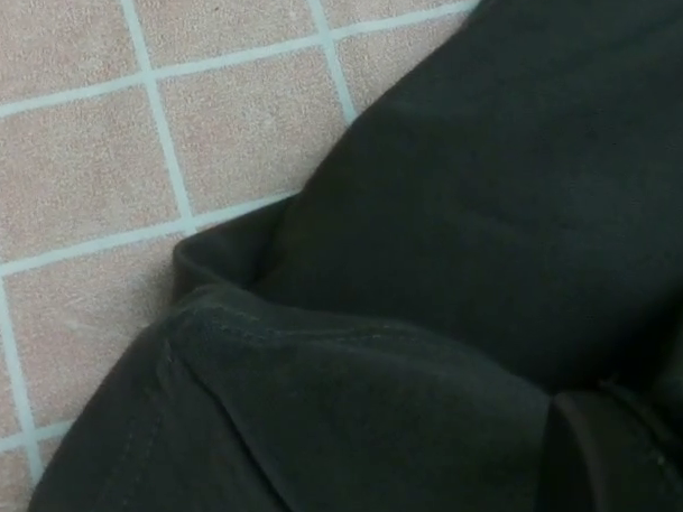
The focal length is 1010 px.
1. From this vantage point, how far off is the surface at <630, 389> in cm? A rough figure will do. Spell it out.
twenty-five centimetres
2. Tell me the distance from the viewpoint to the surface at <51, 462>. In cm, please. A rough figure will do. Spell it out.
twenty-one centimetres
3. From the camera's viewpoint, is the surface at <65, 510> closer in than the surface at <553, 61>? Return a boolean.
true
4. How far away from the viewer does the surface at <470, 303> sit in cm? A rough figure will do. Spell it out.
twenty-four centimetres
